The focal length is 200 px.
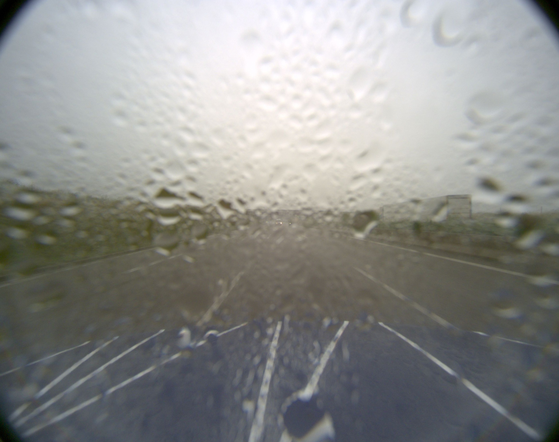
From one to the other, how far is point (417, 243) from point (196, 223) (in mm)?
32548

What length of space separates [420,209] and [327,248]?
847 inches

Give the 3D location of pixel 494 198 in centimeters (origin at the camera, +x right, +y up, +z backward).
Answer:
(2083, 240, -1914)

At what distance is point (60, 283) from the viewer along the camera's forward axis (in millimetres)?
5970

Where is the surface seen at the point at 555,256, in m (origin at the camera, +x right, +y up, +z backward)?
(7.27, -0.89, -5.19)

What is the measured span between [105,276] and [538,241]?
13.8 m

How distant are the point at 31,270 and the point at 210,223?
109 ft

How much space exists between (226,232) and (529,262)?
98.4 ft

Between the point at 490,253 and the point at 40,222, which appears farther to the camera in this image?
the point at 40,222

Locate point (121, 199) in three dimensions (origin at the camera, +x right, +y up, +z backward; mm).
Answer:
(-27662, 4107, -34118)

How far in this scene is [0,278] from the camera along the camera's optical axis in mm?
6301

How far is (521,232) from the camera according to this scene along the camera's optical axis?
6.51m

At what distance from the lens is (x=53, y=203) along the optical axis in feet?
50.5

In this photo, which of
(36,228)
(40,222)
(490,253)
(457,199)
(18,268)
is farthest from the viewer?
(457,199)

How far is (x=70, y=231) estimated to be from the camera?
13261 mm

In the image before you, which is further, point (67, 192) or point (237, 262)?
point (67, 192)

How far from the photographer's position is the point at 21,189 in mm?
19995

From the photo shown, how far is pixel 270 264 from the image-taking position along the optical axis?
7.56m

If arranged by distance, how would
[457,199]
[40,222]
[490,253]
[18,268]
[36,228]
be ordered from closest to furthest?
[490,253] < [18,268] < [36,228] < [40,222] < [457,199]

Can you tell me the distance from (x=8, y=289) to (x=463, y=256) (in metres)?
14.8

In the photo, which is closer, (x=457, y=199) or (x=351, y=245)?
(x=351, y=245)

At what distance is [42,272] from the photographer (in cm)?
727

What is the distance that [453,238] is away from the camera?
27.1 ft
